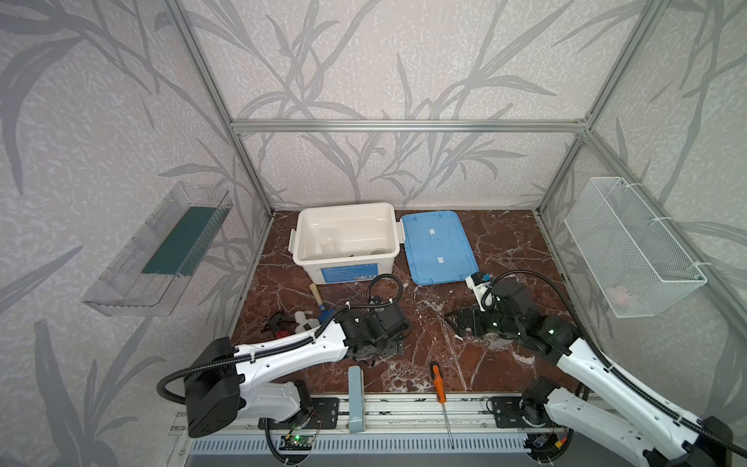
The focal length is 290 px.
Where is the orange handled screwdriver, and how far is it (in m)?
(437, 372), 0.792 m
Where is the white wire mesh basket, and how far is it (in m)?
(646, 273), 0.624 m
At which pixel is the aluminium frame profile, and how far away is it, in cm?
(241, 126), 95.7 cm
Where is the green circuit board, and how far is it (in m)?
(287, 442), 0.721 m
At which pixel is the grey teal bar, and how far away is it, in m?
(356, 374), 0.761 m
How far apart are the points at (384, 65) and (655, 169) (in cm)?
79.3
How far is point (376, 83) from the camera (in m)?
0.881
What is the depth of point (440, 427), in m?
0.742
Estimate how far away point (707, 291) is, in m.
0.593
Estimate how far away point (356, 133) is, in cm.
101.3
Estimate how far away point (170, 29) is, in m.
0.731
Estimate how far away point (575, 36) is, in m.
0.793
